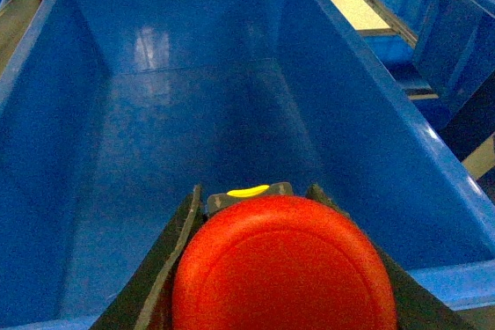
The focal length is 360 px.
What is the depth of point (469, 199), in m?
0.220
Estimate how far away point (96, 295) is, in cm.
35.2
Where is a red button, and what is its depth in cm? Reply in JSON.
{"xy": [284, 268], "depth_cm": 6.1}
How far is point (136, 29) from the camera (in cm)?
56.9
